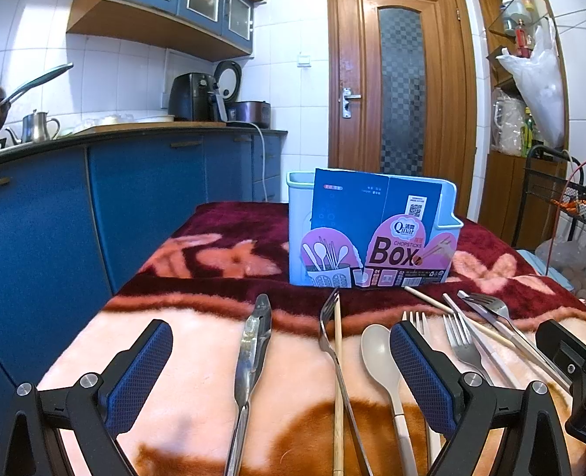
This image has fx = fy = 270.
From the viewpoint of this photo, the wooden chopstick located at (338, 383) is 15.2 centimeters away.
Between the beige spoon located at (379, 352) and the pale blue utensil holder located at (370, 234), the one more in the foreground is the beige spoon.
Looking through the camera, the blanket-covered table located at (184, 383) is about 14.7 centimeters away.
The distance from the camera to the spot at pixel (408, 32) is 110.9 centimeters.
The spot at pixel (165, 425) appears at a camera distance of 11.4 centimeters.
